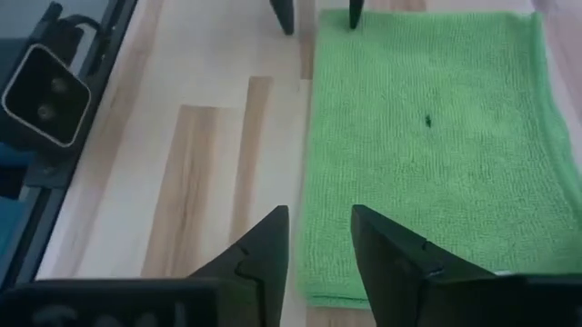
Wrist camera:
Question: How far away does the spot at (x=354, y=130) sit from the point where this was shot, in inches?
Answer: 7.4

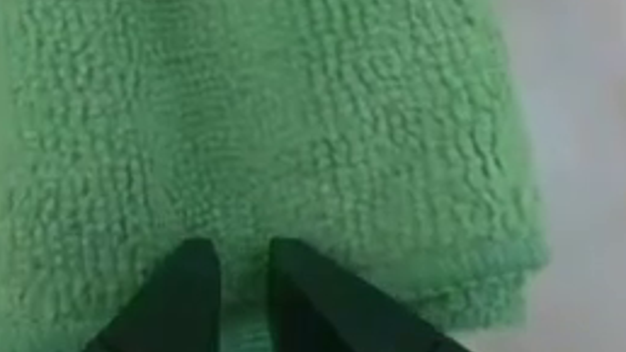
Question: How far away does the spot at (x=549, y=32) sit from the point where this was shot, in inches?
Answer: 5.4

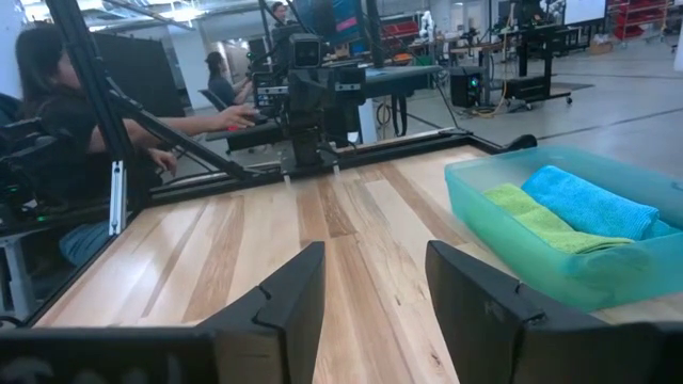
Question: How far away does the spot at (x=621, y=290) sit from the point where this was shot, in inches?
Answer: 11.7

